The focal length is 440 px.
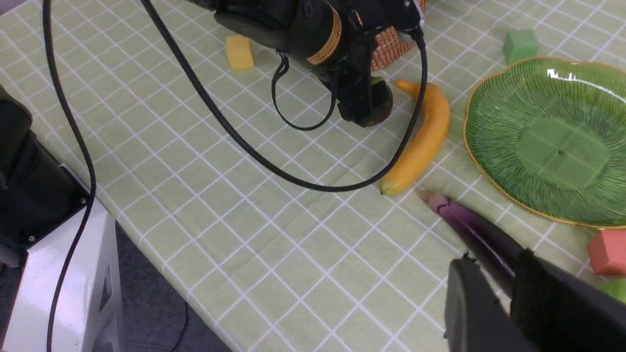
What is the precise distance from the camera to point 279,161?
0.57m

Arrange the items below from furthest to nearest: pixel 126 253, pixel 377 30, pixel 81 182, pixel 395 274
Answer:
pixel 126 253
pixel 81 182
pixel 395 274
pixel 377 30

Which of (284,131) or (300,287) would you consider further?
(284,131)

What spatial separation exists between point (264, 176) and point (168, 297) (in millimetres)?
863

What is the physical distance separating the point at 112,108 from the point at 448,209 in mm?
494

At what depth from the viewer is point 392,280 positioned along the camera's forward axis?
1.556ft

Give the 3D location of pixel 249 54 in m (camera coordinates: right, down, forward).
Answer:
(-0.106, -0.190, 0.650)

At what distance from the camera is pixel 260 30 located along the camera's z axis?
349mm

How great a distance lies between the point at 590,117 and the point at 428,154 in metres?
0.22

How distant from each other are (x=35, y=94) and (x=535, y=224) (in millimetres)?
726

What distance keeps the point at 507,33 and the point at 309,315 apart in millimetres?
469

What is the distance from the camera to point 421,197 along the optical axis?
1.708 feet

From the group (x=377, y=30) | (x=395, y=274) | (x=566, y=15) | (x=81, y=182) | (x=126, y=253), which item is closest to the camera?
(x=377, y=30)

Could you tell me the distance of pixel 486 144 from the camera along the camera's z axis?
550 millimetres

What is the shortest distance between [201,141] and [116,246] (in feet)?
0.59

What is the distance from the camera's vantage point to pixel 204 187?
562 mm

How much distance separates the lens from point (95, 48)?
731 millimetres

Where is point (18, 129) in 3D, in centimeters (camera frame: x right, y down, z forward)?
(-33.0, -5.9, 48.4)

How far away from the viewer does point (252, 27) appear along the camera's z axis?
1.127ft

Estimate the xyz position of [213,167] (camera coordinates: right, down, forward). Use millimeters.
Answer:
(-142, -21, 577)

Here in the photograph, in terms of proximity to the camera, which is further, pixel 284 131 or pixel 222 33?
pixel 222 33

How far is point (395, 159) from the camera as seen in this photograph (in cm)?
52.7

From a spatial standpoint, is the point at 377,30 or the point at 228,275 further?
the point at 228,275
